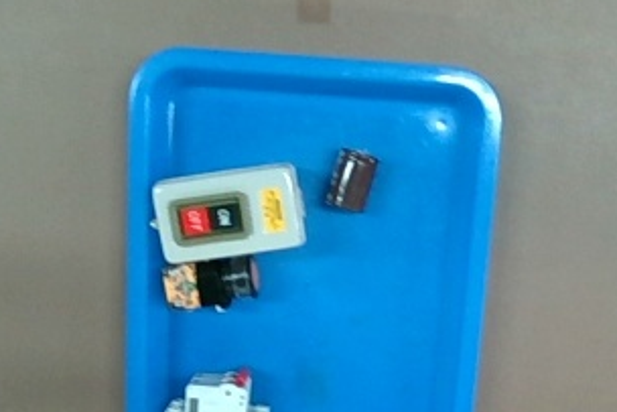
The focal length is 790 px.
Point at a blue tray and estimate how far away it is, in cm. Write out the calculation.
Location: (360, 335)
Endpoints: (128, 267), (484, 289)
Size in the image = √((484 - 128)² + (289 - 267)²) = 357 px
True size ≈ 26.2 cm
Distance = focal length · true size / size in the image = 790 · 26.2 / 357 = 58.0 cm
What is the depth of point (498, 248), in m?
0.606
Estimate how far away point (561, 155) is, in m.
0.591
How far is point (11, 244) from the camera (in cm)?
59.7
